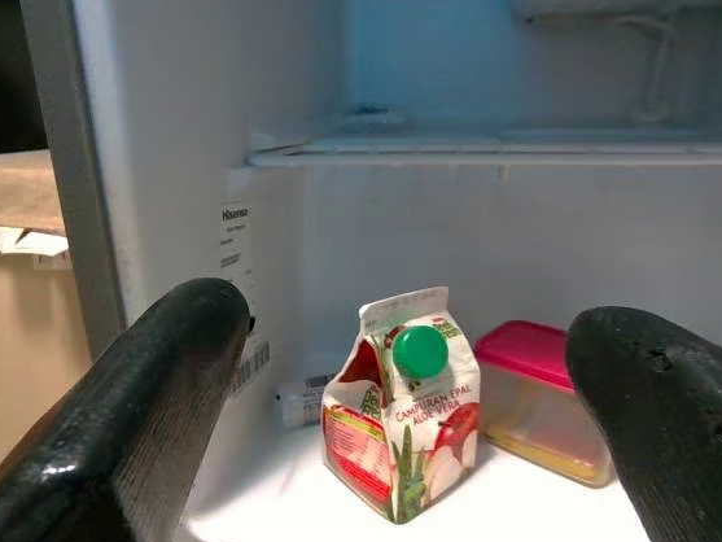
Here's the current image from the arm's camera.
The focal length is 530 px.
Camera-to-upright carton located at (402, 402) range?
around 27.6 centimetres
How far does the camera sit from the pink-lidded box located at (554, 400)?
around 29.7 centimetres
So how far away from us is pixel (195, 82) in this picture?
around 26.4 centimetres
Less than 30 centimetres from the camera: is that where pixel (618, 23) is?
no
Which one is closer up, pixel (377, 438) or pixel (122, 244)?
pixel (122, 244)
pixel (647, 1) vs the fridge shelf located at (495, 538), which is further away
pixel (647, 1)
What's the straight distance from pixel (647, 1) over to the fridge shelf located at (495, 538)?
around 40.2 centimetres
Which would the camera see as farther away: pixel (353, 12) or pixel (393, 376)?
pixel (353, 12)
